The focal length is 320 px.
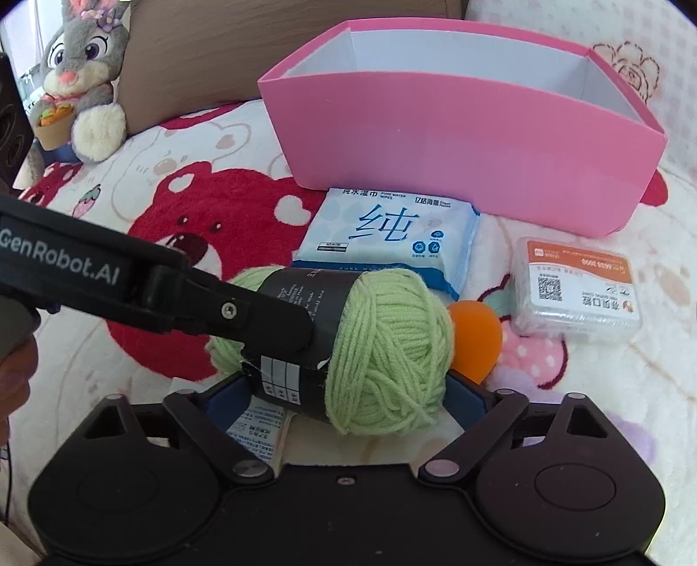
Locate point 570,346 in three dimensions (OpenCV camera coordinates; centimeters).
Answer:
(14.5, 3.0, 17.4)

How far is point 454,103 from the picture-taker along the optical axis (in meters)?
0.17

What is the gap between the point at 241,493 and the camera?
1.97 inches

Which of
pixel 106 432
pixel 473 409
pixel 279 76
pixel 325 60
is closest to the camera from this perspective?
pixel 106 432

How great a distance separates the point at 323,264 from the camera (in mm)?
225

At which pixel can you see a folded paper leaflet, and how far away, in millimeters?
[262,431], 159 millimeters

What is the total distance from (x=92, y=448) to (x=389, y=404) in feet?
0.34

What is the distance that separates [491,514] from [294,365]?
0.340 feet

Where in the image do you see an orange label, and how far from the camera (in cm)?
(581,260), 16.9 cm

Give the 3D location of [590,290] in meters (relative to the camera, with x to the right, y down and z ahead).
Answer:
(0.148, -0.006, 0.157)

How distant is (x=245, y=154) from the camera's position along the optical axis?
1.104 feet

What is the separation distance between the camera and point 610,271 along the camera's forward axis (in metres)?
0.16

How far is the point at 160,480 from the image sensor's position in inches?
1.91

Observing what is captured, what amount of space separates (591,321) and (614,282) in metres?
0.04

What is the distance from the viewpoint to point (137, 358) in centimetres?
21.5

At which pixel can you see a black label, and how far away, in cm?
(328, 294), 14.1 cm

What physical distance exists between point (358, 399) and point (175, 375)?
0.15 m

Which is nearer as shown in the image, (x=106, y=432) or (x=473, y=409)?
(x=106, y=432)

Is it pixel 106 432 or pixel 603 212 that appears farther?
pixel 603 212

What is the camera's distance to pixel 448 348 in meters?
0.13

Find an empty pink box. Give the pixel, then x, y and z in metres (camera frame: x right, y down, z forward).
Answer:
(458, 144), at (0.074, -0.105, 0.191)

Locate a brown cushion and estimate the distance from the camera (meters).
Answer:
(209, 52), 0.353 meters

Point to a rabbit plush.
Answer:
(83, 83)
